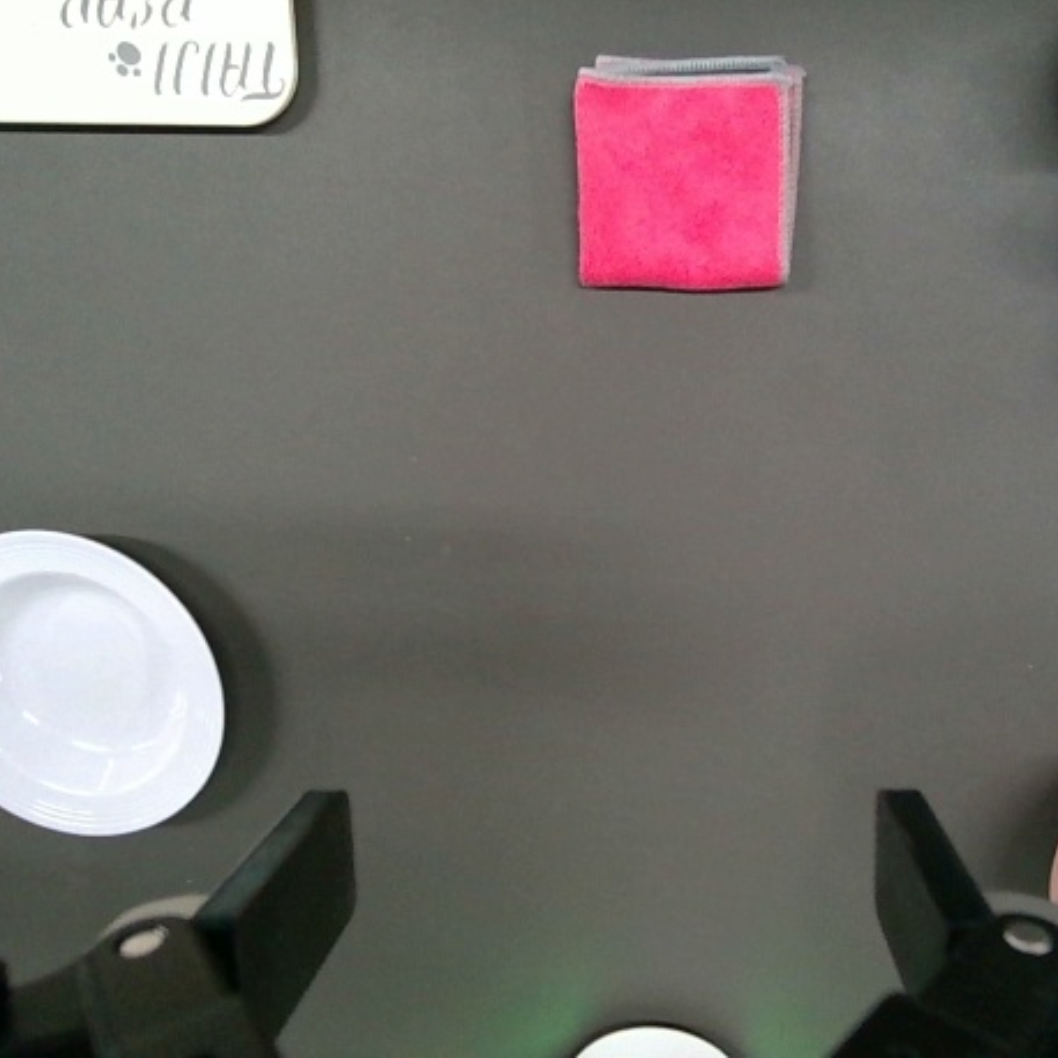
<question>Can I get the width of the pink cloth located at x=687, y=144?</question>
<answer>Approximately 12.3cm</answer>
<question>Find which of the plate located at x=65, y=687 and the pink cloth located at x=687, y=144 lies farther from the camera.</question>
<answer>The plate</answer>
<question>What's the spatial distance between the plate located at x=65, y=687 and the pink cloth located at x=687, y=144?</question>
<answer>Approximately 56.3cm</answer>
